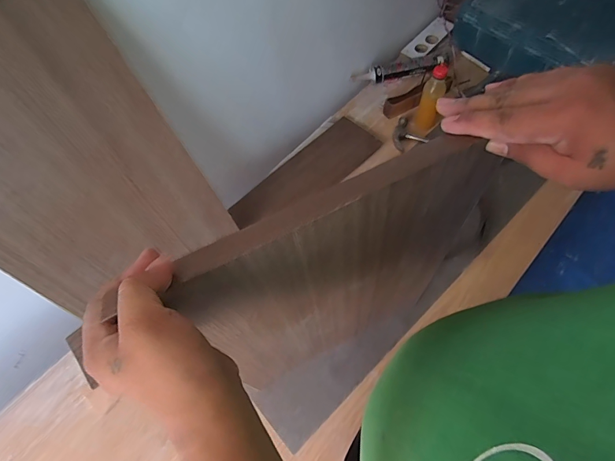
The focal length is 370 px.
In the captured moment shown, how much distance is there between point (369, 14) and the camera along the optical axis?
1.087 m

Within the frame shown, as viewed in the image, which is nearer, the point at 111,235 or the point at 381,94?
the point at 111,235

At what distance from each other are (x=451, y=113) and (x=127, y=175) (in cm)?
53.5

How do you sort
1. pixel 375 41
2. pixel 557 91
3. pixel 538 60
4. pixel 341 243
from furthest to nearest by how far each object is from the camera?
pixel 375 41, pixel 538 60, pixel 341 243, pixel 557 91

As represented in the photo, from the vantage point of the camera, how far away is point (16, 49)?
1.553 ft

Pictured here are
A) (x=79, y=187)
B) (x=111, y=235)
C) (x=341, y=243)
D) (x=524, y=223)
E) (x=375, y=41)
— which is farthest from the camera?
(x=375, y=41)

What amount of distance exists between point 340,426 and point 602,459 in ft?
2.005

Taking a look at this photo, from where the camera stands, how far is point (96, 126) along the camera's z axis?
1.871ft

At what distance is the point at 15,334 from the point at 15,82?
83.6cm

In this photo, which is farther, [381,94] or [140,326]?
[381,94]

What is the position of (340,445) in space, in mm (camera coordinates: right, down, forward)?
(61, 398, 690)

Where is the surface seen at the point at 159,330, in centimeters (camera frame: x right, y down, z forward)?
(-8.5, 5.7, 21.5)

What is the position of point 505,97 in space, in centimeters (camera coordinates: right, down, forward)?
(14.9, -10.0, 28.1)

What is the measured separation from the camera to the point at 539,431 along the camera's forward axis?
0.189 meters

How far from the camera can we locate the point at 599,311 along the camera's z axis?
0.727ft

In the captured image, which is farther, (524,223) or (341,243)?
(524,223)

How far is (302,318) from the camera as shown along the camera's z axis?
455mm

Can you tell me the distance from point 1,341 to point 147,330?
1.112m

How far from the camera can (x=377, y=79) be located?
1.042 metres

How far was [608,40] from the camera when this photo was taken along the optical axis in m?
0.899

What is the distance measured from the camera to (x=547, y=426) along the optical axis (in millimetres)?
189

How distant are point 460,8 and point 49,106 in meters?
1.021

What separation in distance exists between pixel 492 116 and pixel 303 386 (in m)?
0.604
